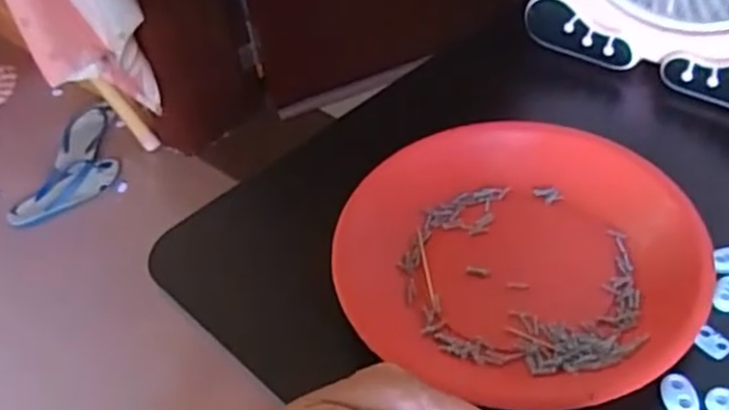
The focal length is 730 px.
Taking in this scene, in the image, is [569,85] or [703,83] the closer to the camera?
[703,83]

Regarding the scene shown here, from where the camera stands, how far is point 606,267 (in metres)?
0.398

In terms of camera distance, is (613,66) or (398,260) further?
(613,66)

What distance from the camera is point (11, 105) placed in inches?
78.57

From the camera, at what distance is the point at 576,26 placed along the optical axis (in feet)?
1.714

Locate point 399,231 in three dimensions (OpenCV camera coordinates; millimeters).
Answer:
(22, 15, 429)

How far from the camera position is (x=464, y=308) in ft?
1.279

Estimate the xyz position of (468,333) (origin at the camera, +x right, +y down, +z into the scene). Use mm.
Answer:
(55, 67, 378)

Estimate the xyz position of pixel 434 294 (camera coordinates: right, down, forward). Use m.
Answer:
(0.039, 0.049, 0.398)

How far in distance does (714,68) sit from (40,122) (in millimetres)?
1870

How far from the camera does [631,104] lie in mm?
532

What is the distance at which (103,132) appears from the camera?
5.783ft

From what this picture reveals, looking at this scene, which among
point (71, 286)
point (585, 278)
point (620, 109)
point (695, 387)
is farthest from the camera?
point (71, 286)

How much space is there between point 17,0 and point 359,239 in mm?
1133

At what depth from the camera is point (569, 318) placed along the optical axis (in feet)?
1.242

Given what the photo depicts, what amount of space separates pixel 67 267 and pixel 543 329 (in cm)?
141.3

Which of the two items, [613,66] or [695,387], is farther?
[613,66]

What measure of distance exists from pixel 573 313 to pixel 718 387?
0.079m

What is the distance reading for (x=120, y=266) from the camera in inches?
63.03

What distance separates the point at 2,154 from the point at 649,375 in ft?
6.355

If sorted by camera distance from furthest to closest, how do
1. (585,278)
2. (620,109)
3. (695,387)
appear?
(620,109) > (585,278) > (695,387)

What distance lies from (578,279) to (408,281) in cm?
9.5

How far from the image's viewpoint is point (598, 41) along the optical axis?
517 mm
